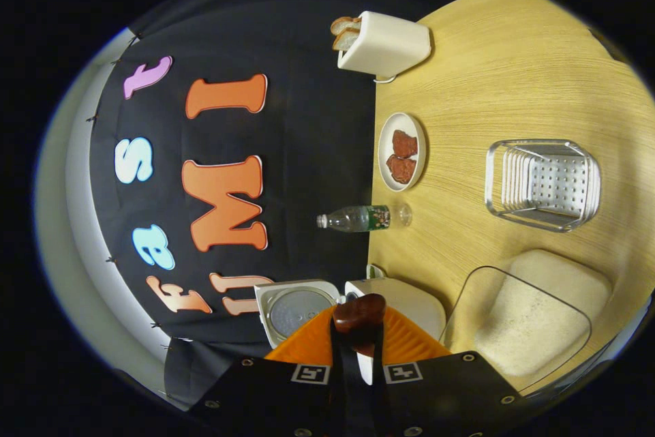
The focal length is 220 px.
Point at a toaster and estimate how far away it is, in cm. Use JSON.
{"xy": [386, 43], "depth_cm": 29.0}
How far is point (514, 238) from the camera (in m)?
0.25
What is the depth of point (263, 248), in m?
0.77
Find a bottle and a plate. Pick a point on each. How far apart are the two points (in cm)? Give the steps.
Bottle: at (359, 218), depth ≈ 47.8 cm
Plate: at (386, 151), depth ≈ 58.9 cm
Difference in the image plane ≈ 21.8 cm
Depth difference = 58.9 - 47.8 = 11.1 cm
Distance = √(difference in the image plane² + depth difference²) = √(21.8² + 11.1²) = 24.5 cm
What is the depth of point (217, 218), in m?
0.68
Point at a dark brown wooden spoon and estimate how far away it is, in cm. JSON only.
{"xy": [359, 313], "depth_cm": 10.7}
